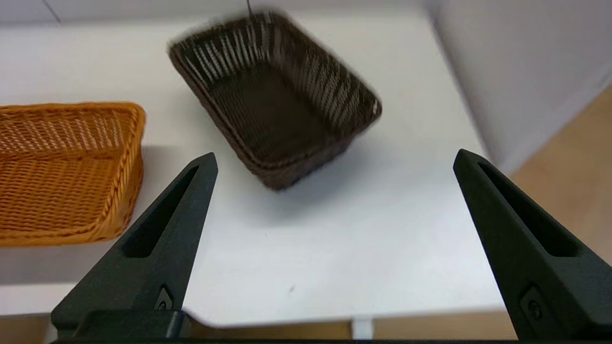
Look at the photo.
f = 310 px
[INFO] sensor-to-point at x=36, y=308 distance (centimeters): 35.5
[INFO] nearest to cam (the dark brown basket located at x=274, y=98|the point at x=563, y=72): point at x=563, y=72
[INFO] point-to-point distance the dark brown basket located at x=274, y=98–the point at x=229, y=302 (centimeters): 32.4
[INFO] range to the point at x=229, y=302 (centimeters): 35.8
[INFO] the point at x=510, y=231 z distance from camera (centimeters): 8.8
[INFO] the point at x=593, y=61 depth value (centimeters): 32.3
